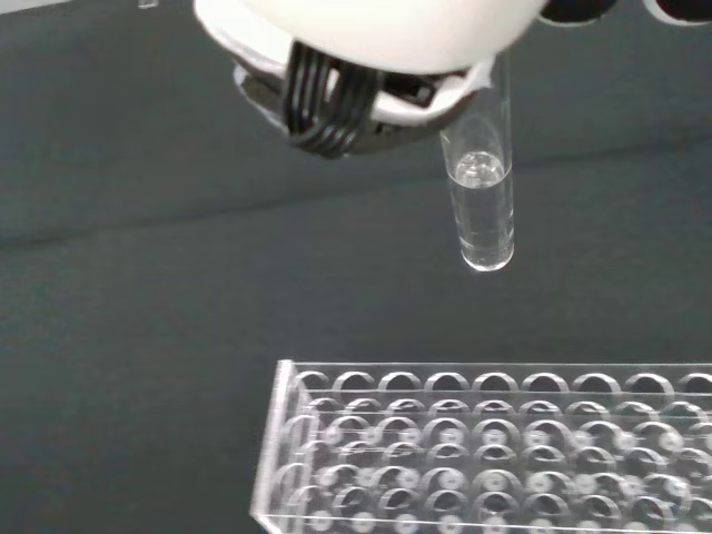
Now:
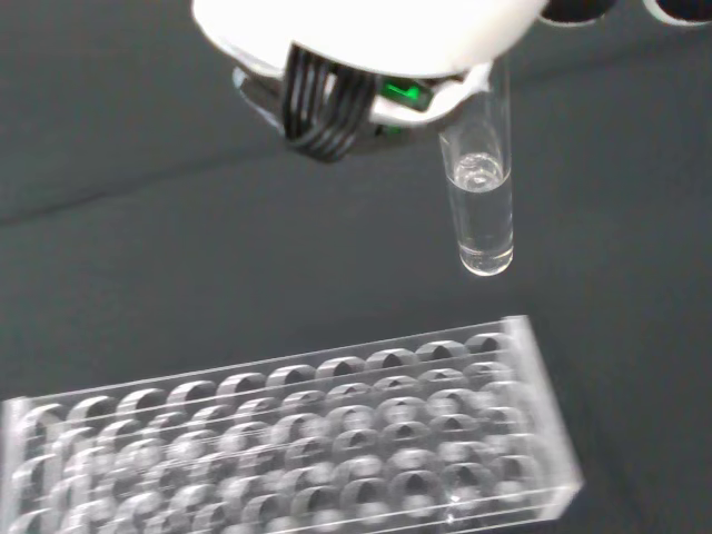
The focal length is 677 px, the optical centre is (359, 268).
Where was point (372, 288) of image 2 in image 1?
[600, 312]
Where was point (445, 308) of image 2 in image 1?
[678, 342]
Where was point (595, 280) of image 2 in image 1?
out of view
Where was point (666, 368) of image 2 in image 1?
out of view
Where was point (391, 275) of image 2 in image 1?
[620, 301]
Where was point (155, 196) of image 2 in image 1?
[390, 199]
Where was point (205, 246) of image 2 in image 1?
[434, 250]
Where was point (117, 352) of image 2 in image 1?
[350, 335]
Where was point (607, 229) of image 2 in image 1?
out of view
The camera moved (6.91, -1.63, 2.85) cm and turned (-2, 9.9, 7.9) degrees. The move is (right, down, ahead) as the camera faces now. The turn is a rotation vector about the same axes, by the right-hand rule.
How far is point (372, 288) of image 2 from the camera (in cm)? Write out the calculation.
Same point in image 1: (600, 312)
Lens distortion: small
Without the rotation = (600, 312) rotated by (2, -9.9, -7.9) degrees = (477, 263)
Shift in x = 477 − 372 = 105 px
Pixels from centre = 477 − 359 = 118 px
Depth = (focal length × move right − pixels from centre × move ahead) / shift = (677 × 6.91 − 118 × 2.85) / 105 = (4678.07 − 336.3) / 105 = 4341.77 / 105 = 41.4 cm
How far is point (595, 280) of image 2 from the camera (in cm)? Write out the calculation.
Same point in image 1: out of view, so can't triangulate
Estimated depth ≈ 41.4 cm
